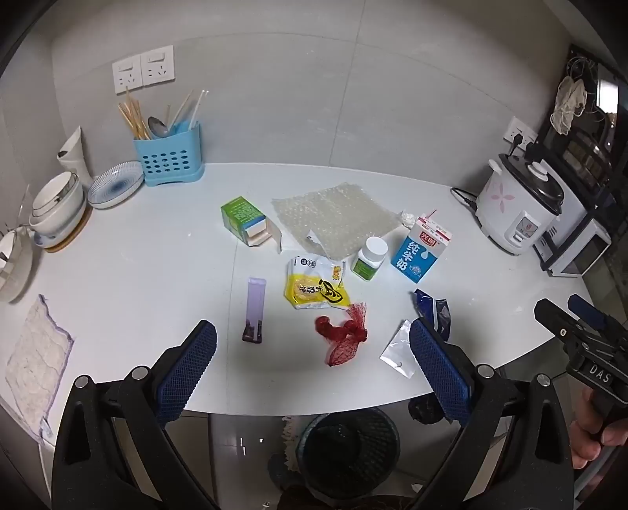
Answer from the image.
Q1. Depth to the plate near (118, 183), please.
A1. 46.2 cm

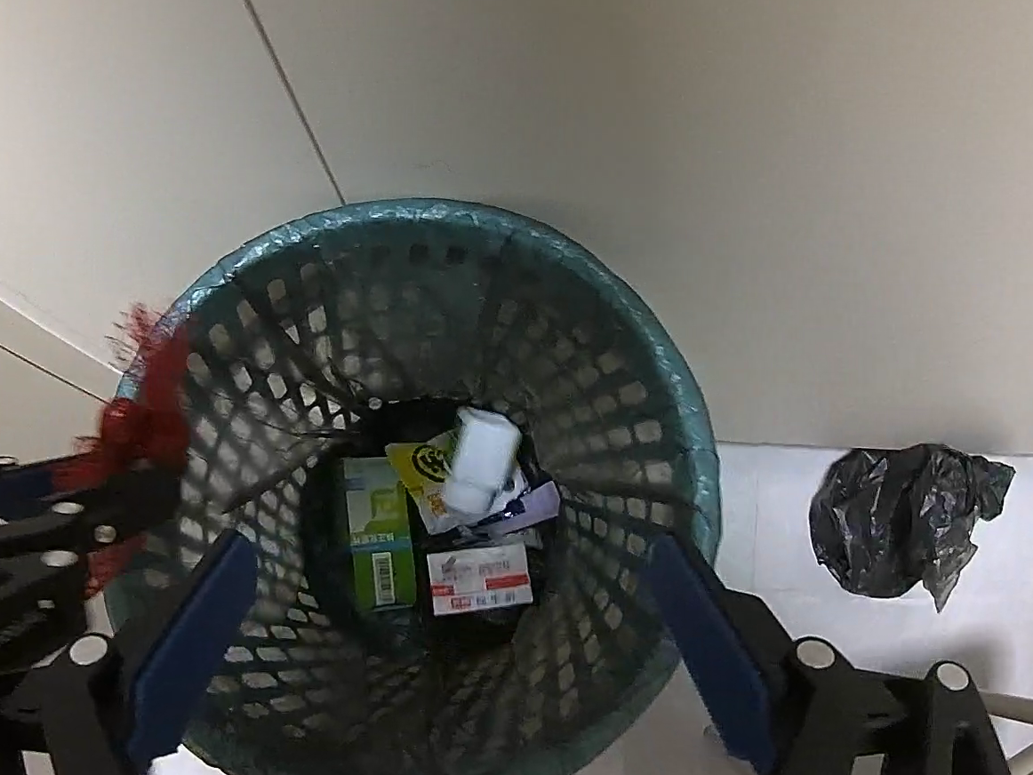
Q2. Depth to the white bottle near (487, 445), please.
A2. 37.2 cm

